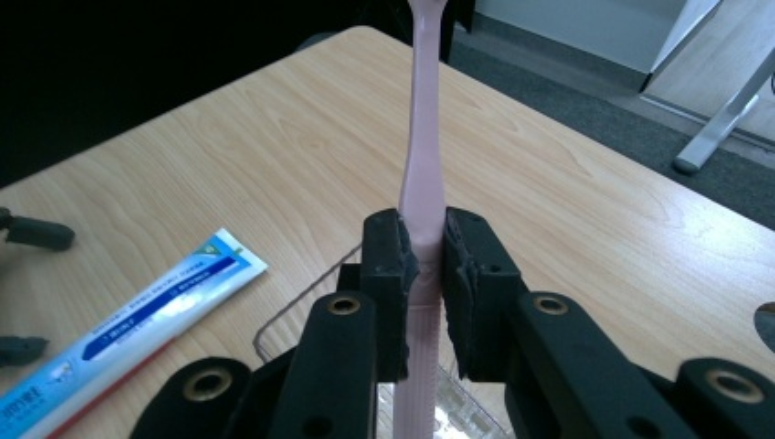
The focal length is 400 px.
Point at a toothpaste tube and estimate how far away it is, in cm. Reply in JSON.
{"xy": [44, 405], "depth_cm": 23.1}
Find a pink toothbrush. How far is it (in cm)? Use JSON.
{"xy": [421, 205], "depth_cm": 9.5}
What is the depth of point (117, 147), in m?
0.416
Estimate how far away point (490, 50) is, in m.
1.615
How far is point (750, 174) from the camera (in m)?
1.159
